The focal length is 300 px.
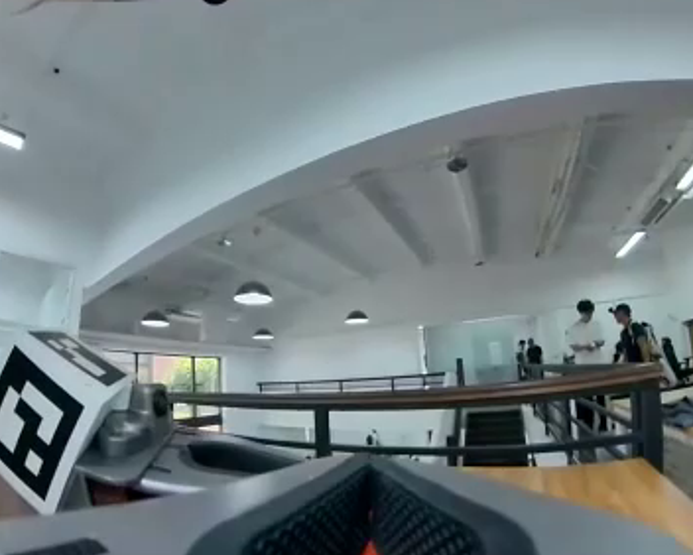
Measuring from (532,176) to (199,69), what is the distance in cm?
401.2

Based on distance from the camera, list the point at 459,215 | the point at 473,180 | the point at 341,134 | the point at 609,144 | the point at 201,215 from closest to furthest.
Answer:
1. the point at 341,134
2. the point at 201,215
3. the point at 609,144
4. the point at 473,180
5. the point at 459,215

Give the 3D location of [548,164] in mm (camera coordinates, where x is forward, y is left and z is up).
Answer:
(3336, -2604, 1566)

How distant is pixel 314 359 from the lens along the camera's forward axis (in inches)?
255.73

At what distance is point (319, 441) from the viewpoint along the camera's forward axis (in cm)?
117.2

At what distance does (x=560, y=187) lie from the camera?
11.617ft

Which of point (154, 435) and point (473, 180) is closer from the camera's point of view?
point (154, 435)

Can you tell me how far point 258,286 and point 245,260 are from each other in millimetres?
1786

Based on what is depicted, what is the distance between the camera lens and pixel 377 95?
1.454m

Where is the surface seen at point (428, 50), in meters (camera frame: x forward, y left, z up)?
(1.406, -0.414, 1.256)

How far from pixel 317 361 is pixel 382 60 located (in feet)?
19.314

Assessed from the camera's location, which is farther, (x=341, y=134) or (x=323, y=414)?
(x=341, y=134)

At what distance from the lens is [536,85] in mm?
1052

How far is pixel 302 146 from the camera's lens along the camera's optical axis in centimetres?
159.0

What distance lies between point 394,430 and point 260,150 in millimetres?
5607

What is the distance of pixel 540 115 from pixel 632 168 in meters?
3.512

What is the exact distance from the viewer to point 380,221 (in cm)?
472.9

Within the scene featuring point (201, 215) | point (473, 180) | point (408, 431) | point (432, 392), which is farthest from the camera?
point (408, 431)

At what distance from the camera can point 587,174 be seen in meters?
3.253

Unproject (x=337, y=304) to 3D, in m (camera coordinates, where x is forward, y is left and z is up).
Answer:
(6.740, 0.211, -0.601)

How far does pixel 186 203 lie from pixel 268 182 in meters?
0.841

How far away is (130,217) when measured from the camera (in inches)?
102.29

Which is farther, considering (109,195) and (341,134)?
(109,195)
